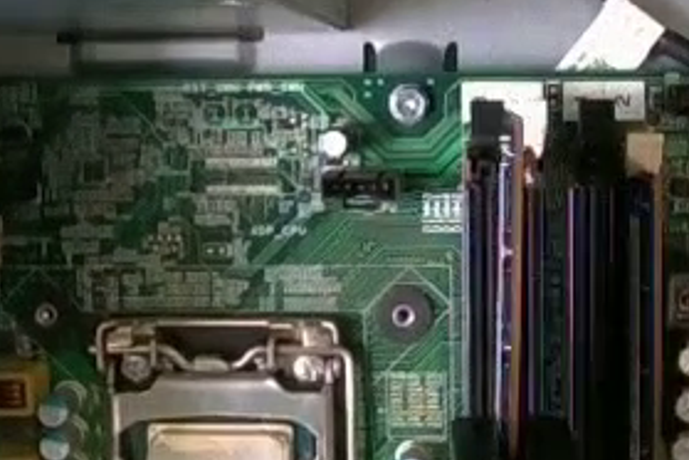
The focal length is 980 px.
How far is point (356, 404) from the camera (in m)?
0.202
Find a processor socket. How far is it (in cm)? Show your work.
Pixel: (230, 409)
Endpoints: (114, 450), (355, 426)
Size in pixels = √((355 − 114)² + (450 − 426)²) = 242 px
Actual size ≈ 5.0 cm
Distance from the camera = focal length × actual size ÷ size in pixels = 980 × 5.0 ÷ 242 = 20.2 cm
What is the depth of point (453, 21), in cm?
20.6
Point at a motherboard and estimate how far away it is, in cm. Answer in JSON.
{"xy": [1, 342], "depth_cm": 20.4}
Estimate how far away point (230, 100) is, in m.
0.200
